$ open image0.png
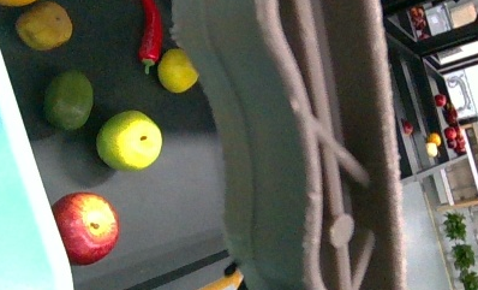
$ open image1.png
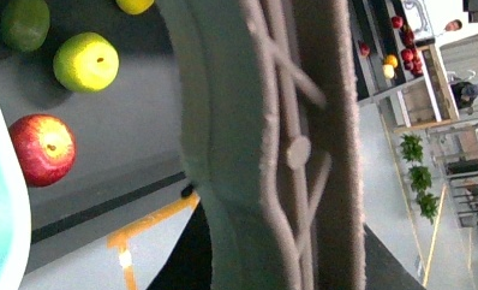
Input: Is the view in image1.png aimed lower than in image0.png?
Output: yes
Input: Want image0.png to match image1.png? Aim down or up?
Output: down
